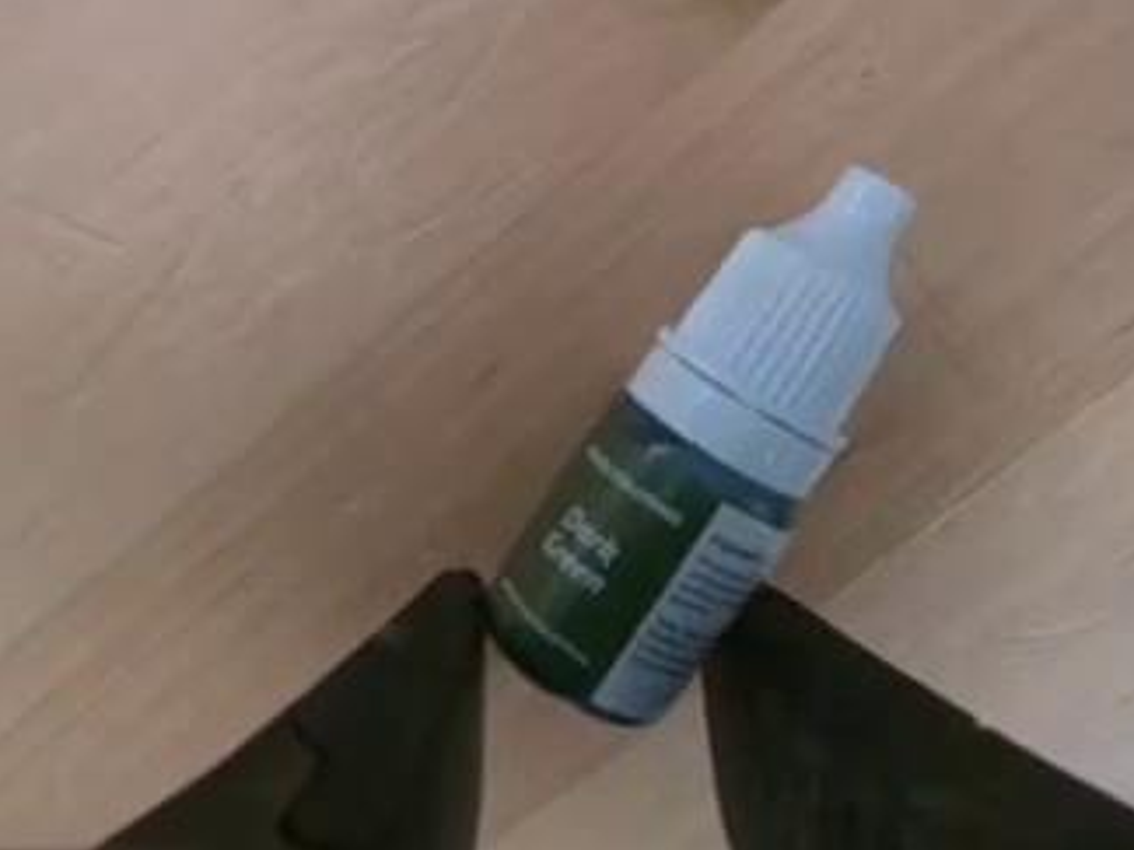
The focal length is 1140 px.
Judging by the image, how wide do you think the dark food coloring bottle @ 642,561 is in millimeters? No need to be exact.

17 mm.

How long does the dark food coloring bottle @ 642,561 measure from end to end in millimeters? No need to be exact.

52 mm.

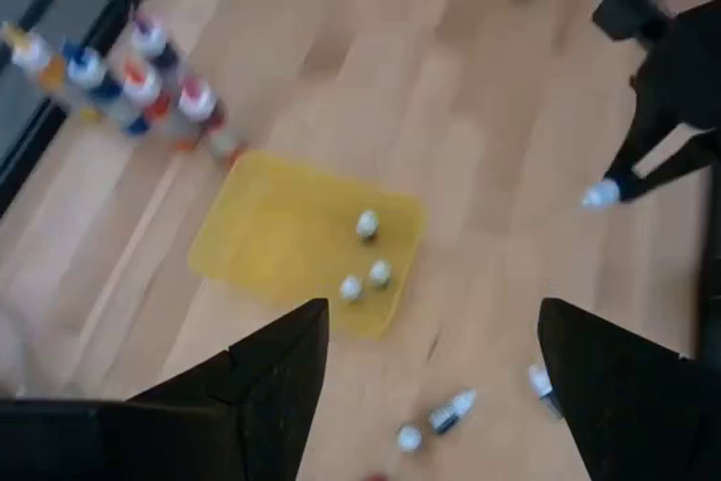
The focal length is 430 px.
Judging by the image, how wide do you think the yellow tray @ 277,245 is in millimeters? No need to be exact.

132 mm.

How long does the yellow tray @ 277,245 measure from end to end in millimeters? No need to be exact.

220 mm.

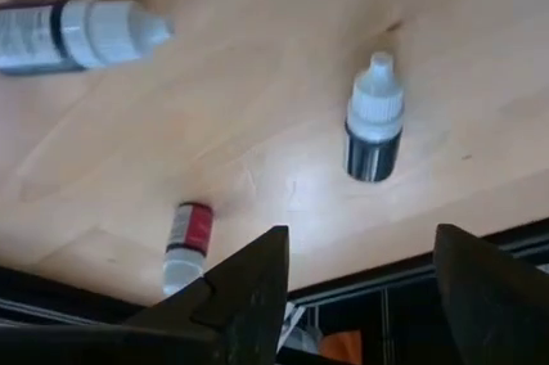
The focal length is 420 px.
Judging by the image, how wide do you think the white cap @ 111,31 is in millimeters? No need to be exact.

14 mm.

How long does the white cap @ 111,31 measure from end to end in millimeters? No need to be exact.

24 mm.

